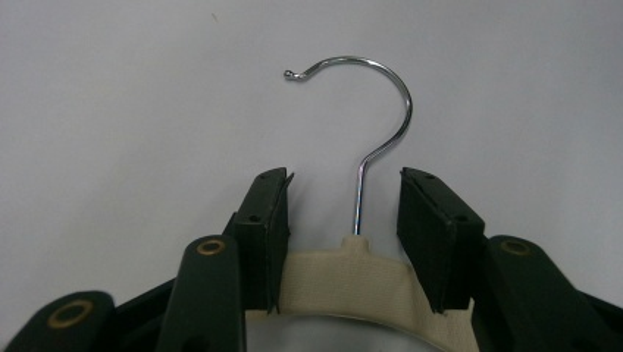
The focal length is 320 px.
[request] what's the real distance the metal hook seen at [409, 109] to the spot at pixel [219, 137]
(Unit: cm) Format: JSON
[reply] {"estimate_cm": 7.5}
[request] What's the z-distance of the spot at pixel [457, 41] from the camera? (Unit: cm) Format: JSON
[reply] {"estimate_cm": 14.0}
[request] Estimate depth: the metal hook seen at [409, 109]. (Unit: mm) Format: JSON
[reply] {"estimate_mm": 126}
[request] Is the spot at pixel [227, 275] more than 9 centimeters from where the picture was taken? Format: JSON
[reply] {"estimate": false}
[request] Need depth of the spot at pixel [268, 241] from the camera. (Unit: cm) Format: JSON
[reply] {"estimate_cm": 6.6}
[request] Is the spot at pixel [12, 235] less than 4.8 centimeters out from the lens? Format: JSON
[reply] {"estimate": false}
